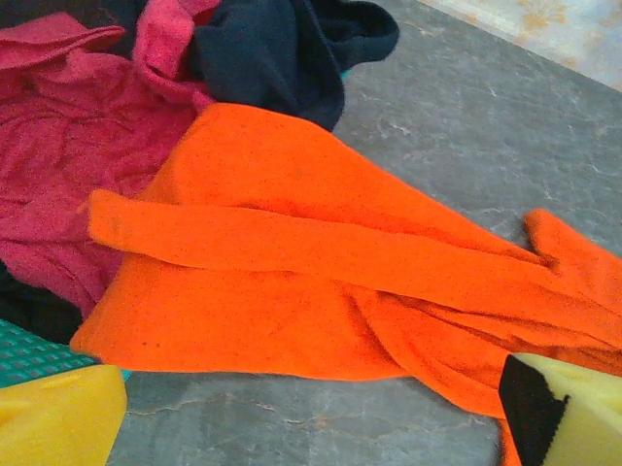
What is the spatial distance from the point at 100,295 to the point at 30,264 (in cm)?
4.7

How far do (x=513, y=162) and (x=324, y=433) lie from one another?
1.112ft

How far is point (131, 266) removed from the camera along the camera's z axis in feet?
0.70

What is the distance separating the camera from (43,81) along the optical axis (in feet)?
0.92

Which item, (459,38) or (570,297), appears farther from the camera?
(459,38)

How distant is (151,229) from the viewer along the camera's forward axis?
20.4 cm

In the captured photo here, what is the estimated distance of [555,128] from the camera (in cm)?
44.5

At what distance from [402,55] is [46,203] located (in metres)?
0.41

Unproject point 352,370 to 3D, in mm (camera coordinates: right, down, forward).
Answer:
(35, 105, 293)

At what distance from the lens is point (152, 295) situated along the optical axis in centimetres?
21.0

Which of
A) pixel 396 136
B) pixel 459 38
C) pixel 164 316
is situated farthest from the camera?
pixel 459 38

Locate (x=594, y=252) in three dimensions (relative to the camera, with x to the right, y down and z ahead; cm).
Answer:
(27.0, 1.8, 35.5)

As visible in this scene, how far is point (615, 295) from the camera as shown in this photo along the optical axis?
0.34m

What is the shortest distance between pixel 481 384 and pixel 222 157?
0.26m

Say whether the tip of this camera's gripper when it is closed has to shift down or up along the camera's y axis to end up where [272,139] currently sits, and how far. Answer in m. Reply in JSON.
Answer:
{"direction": "up", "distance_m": 0.093}

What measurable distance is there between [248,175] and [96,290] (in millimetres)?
137

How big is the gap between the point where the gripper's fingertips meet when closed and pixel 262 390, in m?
0.22

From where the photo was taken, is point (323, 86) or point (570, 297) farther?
point (570, 297)

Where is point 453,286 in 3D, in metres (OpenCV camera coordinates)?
(0.114, 0.041, 0.296)

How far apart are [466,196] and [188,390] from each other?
0.32m

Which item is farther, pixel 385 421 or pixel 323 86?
pixel 385 421

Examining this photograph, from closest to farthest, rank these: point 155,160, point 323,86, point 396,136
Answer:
point 323,86
point 155,160
point 396,136

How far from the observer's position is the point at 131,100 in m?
0.31

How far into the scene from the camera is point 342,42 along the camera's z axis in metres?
0.27

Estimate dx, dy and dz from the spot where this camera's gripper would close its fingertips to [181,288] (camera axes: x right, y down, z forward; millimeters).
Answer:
(-72, -3, 123)

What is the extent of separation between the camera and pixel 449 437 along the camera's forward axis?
29.7 centimetres

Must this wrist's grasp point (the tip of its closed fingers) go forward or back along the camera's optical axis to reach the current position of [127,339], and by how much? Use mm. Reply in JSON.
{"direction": "forward", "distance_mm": 110}
